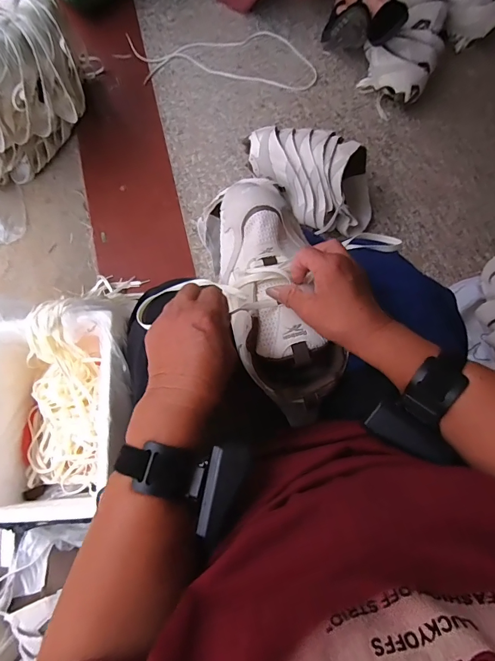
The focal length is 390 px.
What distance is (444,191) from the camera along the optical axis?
984mm

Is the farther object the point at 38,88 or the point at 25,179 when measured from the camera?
the point at 25,179

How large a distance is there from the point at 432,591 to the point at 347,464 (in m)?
0.114

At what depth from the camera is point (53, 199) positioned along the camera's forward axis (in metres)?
0.954

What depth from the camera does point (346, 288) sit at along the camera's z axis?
1.168 feet

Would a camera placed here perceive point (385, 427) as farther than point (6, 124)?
No

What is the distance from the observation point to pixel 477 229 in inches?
37.56

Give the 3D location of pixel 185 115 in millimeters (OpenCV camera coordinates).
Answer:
(-160, -558, 1016)

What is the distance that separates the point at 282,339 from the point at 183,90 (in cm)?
92.6

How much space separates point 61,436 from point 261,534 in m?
0.605

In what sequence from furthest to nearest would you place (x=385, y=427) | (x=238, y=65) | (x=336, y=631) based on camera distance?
(x=238, y=65)
(x=385, y=427)
(x=336, y=631)

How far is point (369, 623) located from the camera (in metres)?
0.190

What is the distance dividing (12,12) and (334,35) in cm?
70.6

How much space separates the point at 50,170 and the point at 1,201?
5.43 inches

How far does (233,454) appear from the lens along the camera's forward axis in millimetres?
307

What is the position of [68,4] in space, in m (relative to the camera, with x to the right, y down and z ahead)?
(-0.465, -0.845, 1.017)

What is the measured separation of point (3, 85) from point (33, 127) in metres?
0.106

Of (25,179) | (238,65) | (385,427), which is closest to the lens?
(385,427)

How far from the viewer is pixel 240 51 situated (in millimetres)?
1080

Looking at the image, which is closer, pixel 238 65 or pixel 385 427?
pixel 385 427

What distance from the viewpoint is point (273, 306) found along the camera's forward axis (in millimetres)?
413

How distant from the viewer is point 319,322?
1.194 ft

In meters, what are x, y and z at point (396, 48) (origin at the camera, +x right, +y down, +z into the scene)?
(0.372, -0.701, 0.976)
